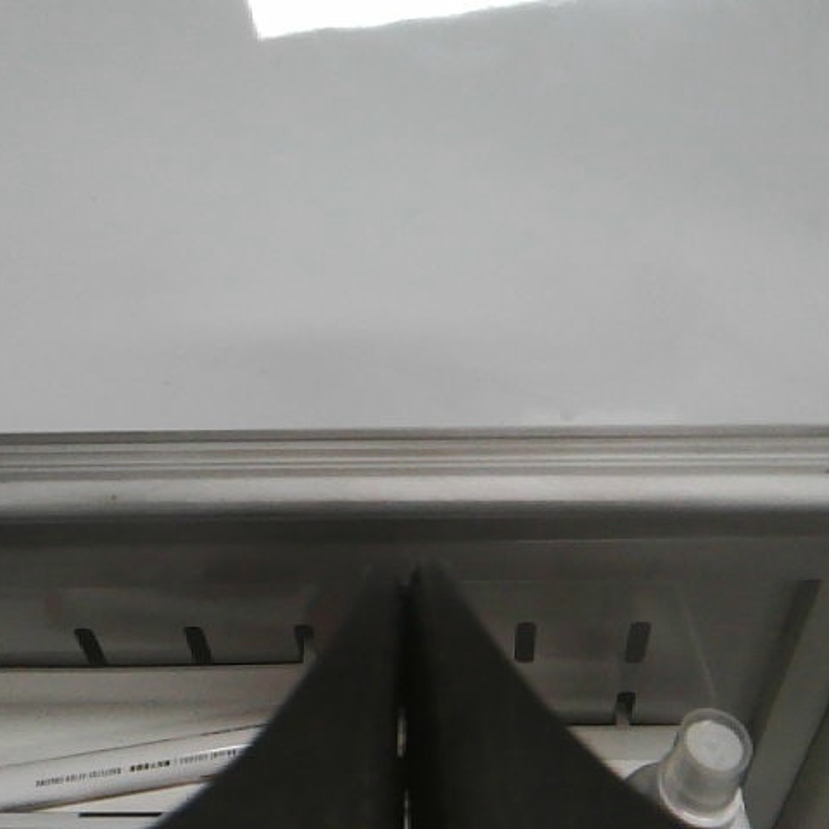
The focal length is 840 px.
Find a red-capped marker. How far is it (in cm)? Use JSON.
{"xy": [116, 772], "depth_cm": 29.3}
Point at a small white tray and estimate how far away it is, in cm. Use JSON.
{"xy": [97, 705], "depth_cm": 32.4}
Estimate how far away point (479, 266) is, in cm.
20.5
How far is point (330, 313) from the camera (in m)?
0.205
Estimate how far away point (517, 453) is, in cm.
20.9
